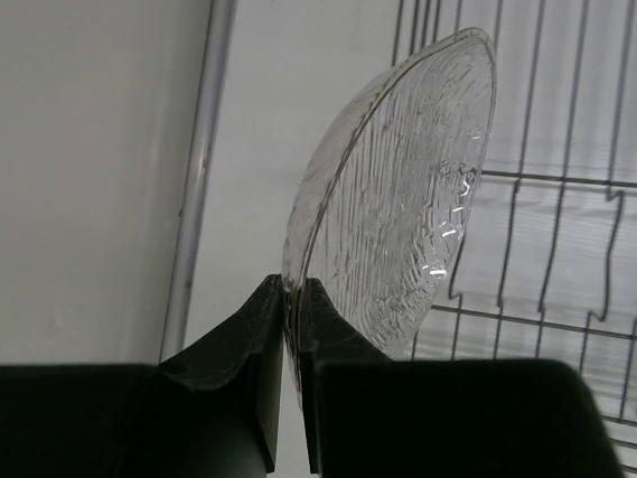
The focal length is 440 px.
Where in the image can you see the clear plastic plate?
(395,198)

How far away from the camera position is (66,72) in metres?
0.292

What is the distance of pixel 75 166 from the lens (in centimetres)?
31.4

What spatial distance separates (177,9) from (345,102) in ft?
0.611

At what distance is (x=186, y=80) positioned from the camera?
42.8cm

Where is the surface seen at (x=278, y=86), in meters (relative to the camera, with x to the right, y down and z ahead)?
(-0.037, -0.138, 0.396)

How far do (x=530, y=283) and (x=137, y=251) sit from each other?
34.1 cm

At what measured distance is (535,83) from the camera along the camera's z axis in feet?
1.146

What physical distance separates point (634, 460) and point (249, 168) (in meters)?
0.387

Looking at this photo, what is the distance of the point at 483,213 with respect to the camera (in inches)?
14.07

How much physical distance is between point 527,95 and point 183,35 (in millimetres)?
317

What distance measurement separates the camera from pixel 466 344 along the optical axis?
360 mm

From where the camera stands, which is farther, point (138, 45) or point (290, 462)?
point (290, 462)

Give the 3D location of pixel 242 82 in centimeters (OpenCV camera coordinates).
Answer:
(-7.1, -14.5, 40.4)

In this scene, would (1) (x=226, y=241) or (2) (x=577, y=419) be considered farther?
(1) (x=226, y=241)

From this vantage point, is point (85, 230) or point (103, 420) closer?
point (103, 420)

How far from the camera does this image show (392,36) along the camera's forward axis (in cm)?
37.3

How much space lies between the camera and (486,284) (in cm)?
35.7
